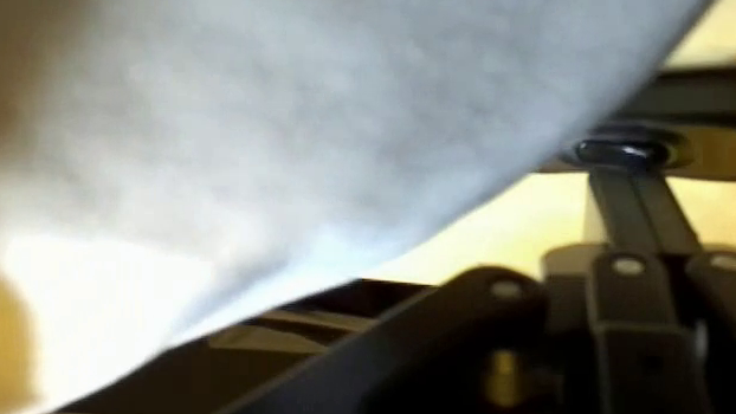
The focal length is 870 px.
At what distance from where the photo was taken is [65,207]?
0.251ft

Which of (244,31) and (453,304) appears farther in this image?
(453,304)

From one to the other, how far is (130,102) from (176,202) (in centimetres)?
1.1

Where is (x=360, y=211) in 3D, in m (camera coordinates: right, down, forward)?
(-0.001, 0.000, 0.086)

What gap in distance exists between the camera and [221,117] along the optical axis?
73mm

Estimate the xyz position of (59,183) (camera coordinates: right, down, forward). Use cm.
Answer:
(-2.5, -0.2, 7.4)

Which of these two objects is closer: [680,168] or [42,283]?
[42,283]

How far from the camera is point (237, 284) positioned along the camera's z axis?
0.09 metres

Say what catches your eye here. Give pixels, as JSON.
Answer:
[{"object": "cord switch", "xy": [705, 120]}]

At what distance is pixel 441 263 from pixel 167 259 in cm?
21.7

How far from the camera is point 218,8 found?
0.07 metres

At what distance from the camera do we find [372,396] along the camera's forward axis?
0.10 meters

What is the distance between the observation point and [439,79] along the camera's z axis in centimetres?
7.4

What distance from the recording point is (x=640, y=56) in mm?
77

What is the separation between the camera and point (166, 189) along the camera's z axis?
77 millimetres

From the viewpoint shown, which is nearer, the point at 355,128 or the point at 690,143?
the point at 355,128

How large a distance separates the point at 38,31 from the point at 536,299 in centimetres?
7.9

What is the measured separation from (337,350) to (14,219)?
46mm
